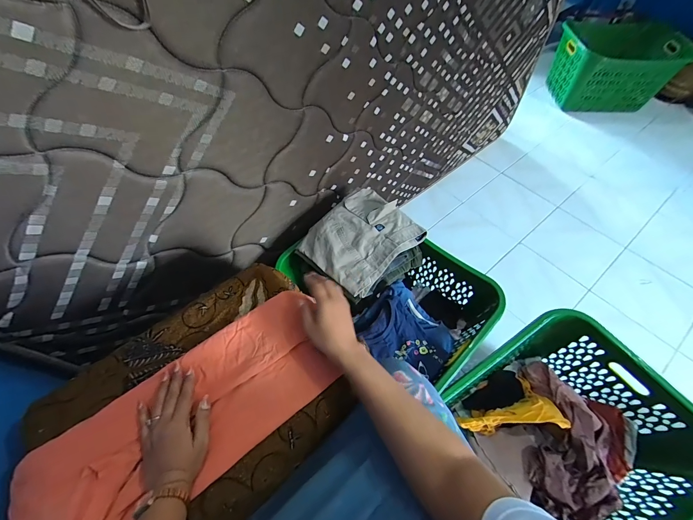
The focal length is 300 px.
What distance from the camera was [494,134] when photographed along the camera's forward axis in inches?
62.24

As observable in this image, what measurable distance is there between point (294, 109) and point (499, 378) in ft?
3.10

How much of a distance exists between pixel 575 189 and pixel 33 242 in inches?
75.14

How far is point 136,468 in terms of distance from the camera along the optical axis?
0.42 meters

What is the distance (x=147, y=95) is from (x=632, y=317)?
5.263ft

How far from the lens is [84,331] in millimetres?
682

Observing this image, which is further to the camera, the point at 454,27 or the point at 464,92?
the point at 464,92

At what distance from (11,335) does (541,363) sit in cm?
128.6

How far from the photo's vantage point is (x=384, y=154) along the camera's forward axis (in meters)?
1.04

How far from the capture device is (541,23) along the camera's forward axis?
3.768 feet

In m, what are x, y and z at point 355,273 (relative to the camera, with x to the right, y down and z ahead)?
(0.025, 0.037, 0.810)

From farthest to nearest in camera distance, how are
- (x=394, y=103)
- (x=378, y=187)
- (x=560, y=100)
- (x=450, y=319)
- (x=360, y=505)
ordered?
(x=560, y=100) → (x=378, y=187) → (x=450, y=319) → (x=394, y=103) → (x=360, y=505)

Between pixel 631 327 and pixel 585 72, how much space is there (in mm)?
1336

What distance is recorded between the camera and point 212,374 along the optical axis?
496 mm

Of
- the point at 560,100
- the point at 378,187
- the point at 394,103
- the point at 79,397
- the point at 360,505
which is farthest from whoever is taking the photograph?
the point at 560,100

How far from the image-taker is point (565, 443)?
2.508 ft

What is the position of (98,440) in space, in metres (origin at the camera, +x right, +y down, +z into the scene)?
(-0.355, 0.258, 0.434)

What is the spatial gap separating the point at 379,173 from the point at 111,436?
99.1 cm

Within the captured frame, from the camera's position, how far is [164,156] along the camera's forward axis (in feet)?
1.89

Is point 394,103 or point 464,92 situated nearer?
point 394,103

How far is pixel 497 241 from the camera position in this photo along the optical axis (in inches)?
53.48

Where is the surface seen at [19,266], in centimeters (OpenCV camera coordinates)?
(-56.0, 1.0, 51.8)

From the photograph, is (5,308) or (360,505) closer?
(360,505)
